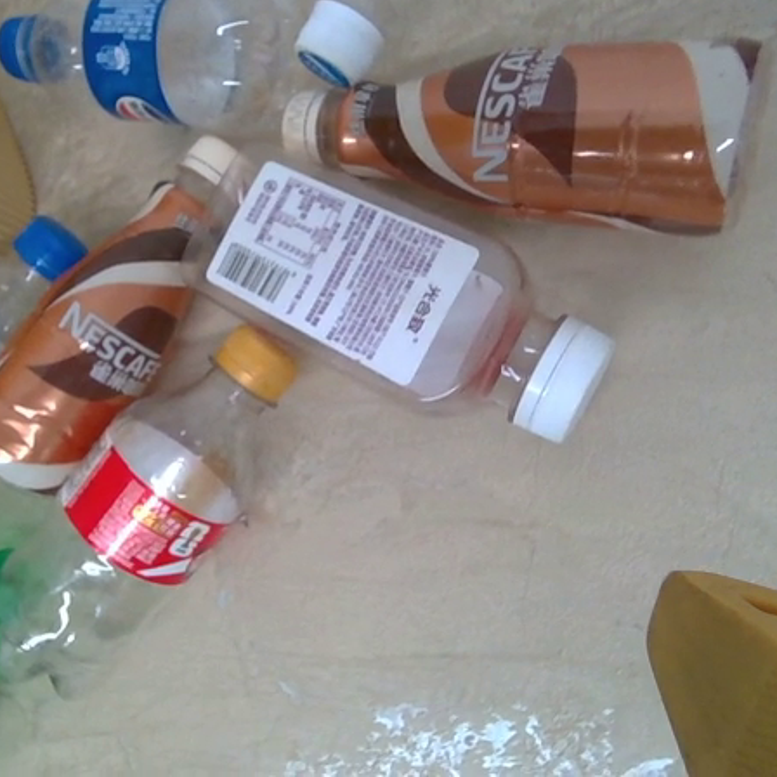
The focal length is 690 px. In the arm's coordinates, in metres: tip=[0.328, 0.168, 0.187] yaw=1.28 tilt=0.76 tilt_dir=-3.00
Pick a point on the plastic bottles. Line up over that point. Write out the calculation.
Plastic bottles: pixel (346, 274)
Spot straight below the gripper: (487, 538)
Error right in the image ≈ -0.039 m
Error up in the image ≈ 0.093 m
Image right, in the arm's axes = (cos(yaw), sin(yaw)) = (cos(1.28), sin(1.28)) = (0.287, 0.958)
Image up, in the arm's axes = (-sin(yaw), cos(yaw)) = (-0.958, 0.287)
Move = error right · image right + error up · image up = -0.039 · (0.287, 0.958) + 0.093 · (-0.958, 0.287) = (-0.100, -0.011) m
Goal = tip + move = (0.328, 0.168) + (-0.100, -0.011) = (0.228, 0.157) m
Length of the move = √((-0.100)² + (-0.011)²) = 0.101 m
Lined up before moving (within 0.02 m)? 0.101 ≥ 0.02, so no
